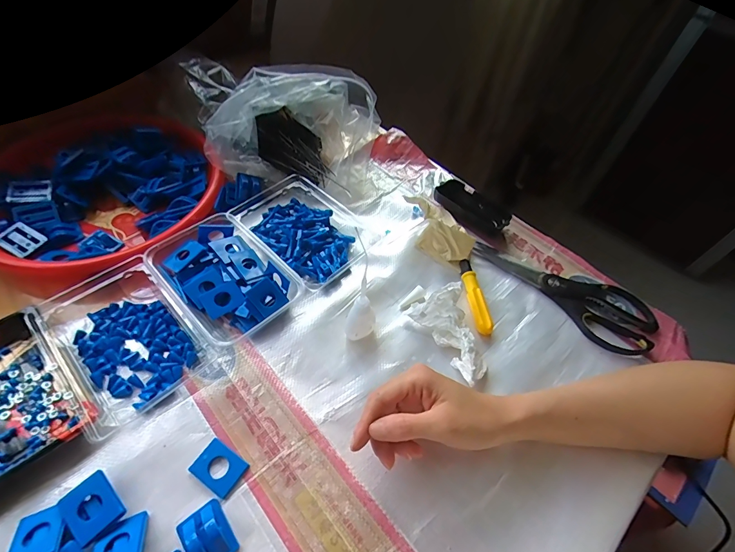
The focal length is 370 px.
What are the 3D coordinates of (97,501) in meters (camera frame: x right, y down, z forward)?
(-0.218, 0.181, 0.296)

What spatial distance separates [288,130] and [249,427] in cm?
42.9

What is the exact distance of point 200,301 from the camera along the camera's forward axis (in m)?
0.399

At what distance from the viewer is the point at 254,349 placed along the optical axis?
0.397 meters

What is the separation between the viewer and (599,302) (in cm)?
45.6

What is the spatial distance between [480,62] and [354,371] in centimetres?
127.7

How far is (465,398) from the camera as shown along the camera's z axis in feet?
1.018

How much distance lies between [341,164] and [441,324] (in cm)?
28.9

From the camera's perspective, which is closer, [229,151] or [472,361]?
[472,361]

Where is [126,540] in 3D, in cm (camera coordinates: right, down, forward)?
(-18.4, 20.2, 28.1)

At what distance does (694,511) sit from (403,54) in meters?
1.505

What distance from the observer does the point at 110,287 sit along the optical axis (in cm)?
42.8

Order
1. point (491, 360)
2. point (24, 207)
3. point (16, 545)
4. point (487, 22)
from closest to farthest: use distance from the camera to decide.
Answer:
point (16, 545) → point (491, 360) → point (24, 207) → point (487, 22)

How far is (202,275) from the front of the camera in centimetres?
41.6

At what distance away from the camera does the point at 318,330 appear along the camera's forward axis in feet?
1.362

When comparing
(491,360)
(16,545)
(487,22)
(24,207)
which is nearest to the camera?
(16,545)

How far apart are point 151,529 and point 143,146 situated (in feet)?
1.584

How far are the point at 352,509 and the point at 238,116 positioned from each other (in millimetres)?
499

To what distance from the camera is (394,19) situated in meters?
1.282

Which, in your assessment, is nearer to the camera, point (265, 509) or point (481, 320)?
point (265, 509)

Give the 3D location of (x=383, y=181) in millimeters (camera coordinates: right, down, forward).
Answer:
(26, -150, 585)

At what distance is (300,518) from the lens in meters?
0.306
